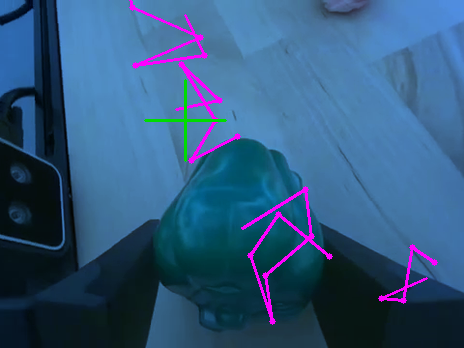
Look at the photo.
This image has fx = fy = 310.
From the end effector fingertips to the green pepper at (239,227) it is 3.9 centimetres.
